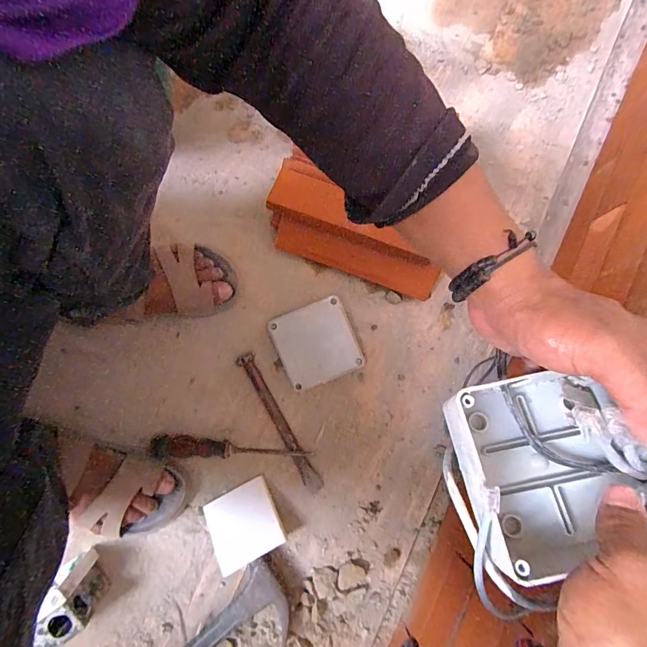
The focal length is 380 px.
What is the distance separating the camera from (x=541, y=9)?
65.9 cm

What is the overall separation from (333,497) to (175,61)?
1.635 feet

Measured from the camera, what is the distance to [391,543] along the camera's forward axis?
0.505 m

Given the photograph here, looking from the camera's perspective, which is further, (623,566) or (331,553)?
(331,553)

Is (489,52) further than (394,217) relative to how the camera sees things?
Yes

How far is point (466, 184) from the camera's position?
0.214 metres

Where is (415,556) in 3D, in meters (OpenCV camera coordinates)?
(0.122, 0.307, 0.508)

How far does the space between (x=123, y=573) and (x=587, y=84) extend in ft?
3.316

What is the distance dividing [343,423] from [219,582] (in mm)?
254

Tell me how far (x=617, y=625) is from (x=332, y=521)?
398mm

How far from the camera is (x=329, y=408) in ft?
1.801

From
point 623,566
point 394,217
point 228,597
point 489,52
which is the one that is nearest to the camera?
point 623,566

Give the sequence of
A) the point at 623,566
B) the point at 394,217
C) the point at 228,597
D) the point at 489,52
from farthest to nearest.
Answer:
the point at 489,52, the point at 228,597, the point at 394,217, the point at 623,566

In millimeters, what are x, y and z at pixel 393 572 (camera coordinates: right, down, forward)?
(91, 323, 499)

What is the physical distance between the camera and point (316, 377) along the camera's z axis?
0.527 meters

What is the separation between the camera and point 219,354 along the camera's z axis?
0.557 meters

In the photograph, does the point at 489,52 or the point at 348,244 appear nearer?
the point at 348,244

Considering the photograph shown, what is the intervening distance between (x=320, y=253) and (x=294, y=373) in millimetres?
174

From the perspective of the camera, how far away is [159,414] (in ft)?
1.732

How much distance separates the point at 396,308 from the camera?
56.4 cm

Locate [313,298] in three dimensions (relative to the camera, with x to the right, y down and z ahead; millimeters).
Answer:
(-14, -37, 568)

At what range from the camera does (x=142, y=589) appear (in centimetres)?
49.9

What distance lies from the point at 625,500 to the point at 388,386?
0.354 meters
